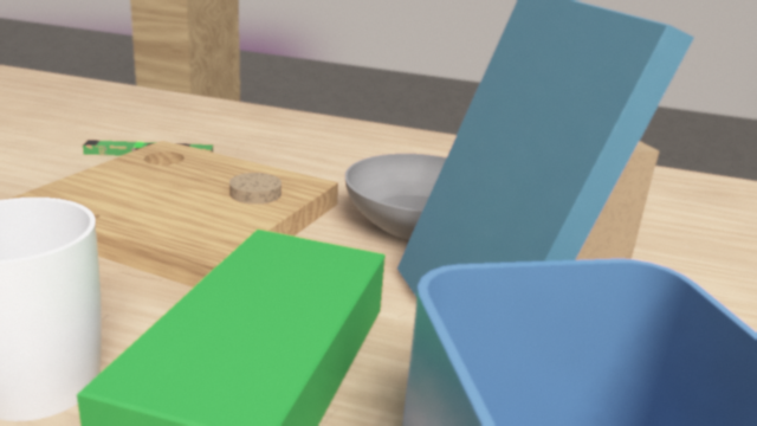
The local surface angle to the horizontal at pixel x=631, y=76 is 71 degrees.
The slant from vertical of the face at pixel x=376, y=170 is 26 degrees.
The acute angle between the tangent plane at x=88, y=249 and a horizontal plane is 90 degrees.
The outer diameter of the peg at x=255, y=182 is 27mm.
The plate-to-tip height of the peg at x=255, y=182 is 7mm.
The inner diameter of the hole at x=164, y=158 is 23mm.
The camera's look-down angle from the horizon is 24 degrees.
